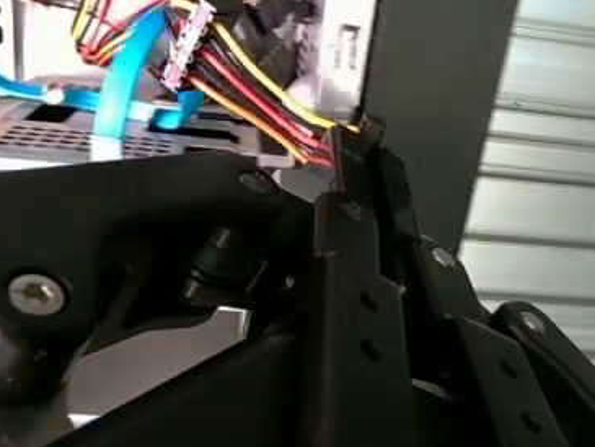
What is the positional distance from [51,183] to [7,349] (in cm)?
3.0

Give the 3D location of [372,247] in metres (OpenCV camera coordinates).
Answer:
(0.013, 0.004, 0.111)

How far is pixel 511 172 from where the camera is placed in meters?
0.373

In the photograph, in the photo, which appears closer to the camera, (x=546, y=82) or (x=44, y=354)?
(x=44, y=354)

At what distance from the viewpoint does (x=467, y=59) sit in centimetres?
16.9

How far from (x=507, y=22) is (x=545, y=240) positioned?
255mm

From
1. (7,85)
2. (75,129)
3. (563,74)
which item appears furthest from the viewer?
(563,74)

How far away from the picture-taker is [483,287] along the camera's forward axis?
40.2cm

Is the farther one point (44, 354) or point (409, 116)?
point (409, 116)

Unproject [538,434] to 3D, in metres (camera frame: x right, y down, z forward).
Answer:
(0.032, 0.028, 0.085)

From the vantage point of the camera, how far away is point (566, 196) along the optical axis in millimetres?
382

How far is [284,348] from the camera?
9.0 cm

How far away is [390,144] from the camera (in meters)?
0.176

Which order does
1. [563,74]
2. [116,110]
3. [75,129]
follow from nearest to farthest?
[116,110] → [75,129] → [563,74]

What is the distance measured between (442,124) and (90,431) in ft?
0.439

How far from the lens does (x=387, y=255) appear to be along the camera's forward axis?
0.430 ft

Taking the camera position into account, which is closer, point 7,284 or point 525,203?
point 7,284

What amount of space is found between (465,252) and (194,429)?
0.339 m

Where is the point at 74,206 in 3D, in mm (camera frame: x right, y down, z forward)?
(-30, -2, 88)

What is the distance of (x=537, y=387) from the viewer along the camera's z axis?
9.4 centimetres

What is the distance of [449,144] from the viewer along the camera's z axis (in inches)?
6.99

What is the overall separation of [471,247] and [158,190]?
1.039 ft

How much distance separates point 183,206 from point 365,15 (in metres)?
0.090
